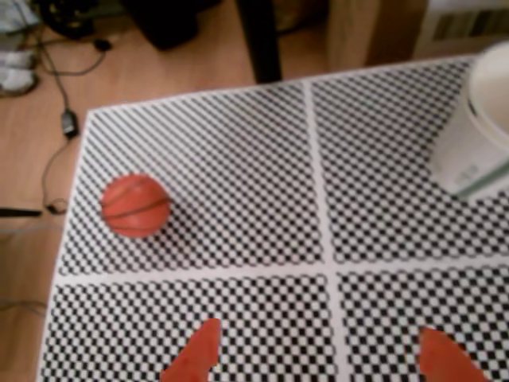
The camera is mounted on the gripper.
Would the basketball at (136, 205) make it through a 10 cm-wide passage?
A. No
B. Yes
B.
